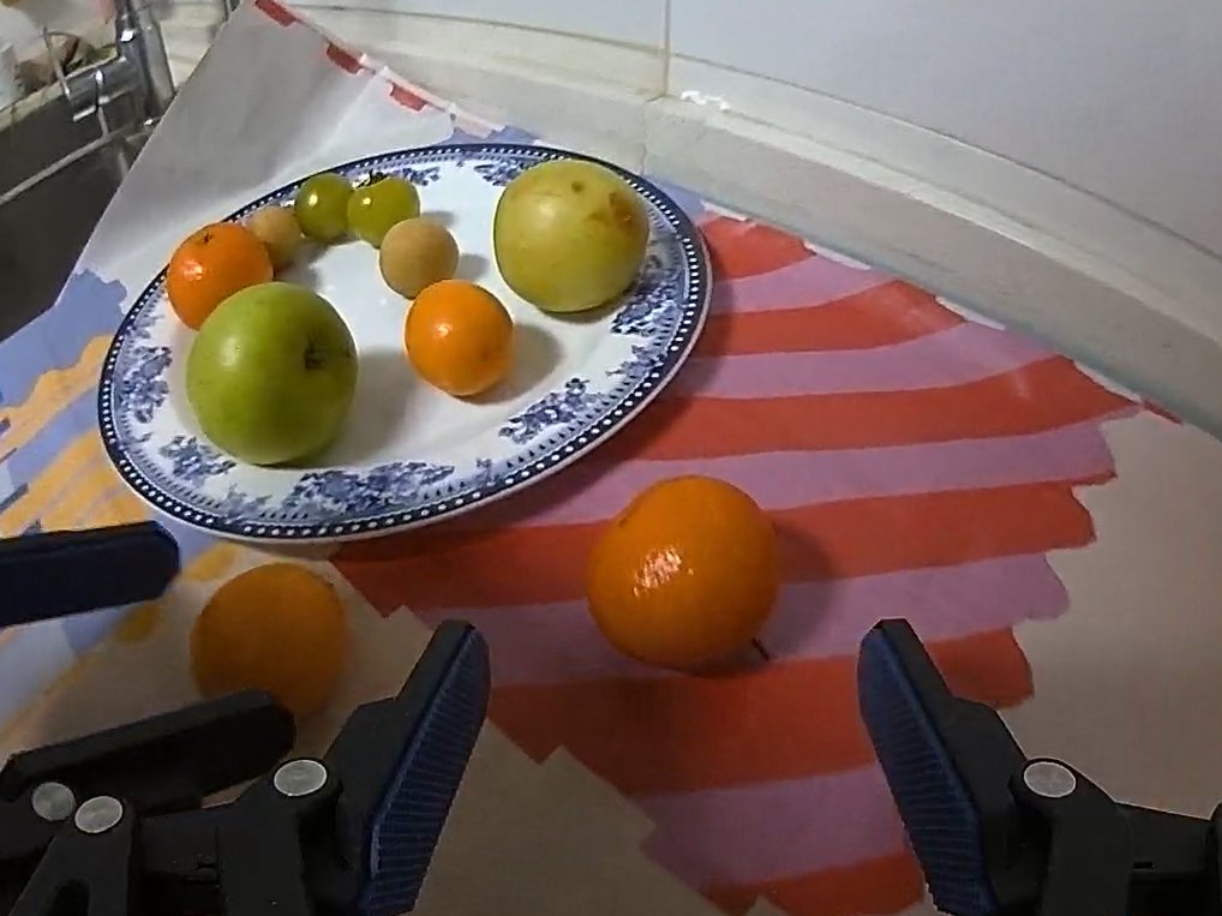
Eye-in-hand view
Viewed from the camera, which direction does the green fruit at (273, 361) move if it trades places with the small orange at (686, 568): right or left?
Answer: right
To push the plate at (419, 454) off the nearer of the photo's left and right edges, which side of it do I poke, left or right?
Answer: right
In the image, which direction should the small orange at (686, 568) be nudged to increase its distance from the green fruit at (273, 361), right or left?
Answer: right
